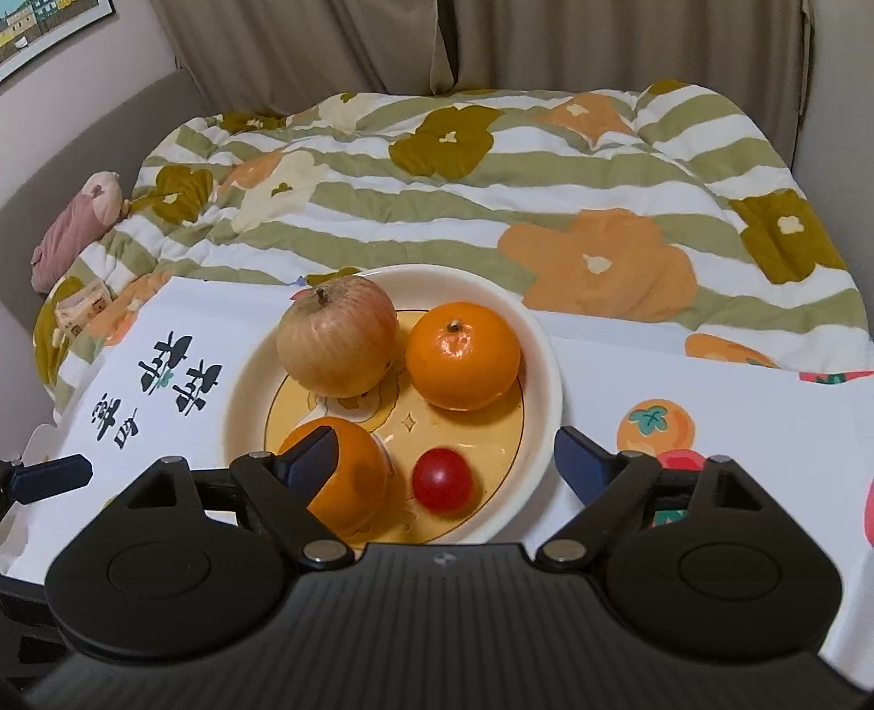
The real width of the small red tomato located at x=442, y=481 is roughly three centimetres.
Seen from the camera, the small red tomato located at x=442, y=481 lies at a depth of eighteen centimetres.
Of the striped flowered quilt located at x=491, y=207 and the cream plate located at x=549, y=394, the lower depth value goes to the cream plate.
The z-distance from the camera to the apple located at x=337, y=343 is twenty-one centimetres.
